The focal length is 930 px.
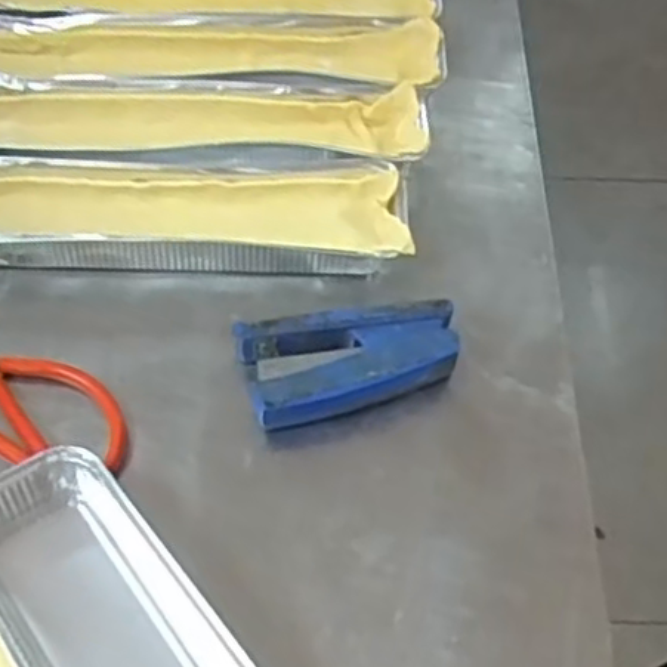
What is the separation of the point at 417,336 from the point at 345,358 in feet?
0.138

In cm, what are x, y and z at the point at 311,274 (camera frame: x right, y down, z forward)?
(-1.3, -3.5, 55.8)

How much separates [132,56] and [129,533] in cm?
35.7

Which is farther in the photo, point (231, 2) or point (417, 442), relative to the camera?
point (231, 2)

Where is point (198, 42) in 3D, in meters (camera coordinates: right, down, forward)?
(-0.092, -0.200, 0.646)

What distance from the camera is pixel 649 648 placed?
1215 mm

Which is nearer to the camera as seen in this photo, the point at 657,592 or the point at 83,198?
the point at 83,198

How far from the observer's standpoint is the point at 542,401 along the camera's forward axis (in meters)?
0.517

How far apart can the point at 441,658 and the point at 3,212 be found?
0.373m

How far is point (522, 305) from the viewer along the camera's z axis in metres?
0.553

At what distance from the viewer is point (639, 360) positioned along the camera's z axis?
1469 mm

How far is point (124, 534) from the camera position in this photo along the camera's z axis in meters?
0.438

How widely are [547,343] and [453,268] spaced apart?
7.2 centimetres

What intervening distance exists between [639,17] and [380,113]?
148.3 centimetres

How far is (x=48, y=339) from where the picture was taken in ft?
1.722

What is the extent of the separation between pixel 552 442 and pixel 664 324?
1.088 m

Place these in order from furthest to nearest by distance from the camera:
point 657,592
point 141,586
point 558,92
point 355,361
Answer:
point 558,92 > point 657,592 > point 355,361 > point 141,586

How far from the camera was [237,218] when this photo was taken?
1.924ft

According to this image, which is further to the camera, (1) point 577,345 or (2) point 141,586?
(1) point 577,345

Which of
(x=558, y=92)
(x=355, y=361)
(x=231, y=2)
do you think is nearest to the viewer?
(x=355, y=361)

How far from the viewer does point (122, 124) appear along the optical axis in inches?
24.21

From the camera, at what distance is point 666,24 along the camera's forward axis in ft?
6.153

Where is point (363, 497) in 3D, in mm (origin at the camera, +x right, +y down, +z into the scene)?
(15, 85, 479)
